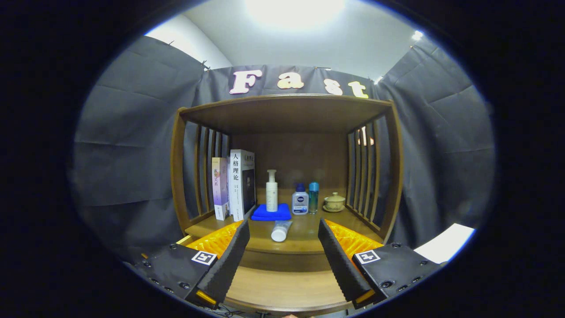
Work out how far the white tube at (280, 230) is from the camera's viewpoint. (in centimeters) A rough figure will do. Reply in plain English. The white tube at (280, 230) appears at a camera distance of 31 centimeters.
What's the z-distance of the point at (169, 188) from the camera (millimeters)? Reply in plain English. The estimated depth of the point at (169, 188) from the camera is 660 millimeters.
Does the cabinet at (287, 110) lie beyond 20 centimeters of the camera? Yes
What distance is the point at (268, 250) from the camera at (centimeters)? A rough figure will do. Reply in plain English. The depth of the point at (268, 250) is 27 centimeters.
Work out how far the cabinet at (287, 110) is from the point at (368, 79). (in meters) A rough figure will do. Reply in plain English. The direct distance between the cabinet at (287, 110) and the point at (368, 79) works out to 1.51 meters.
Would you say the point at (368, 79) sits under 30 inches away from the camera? No
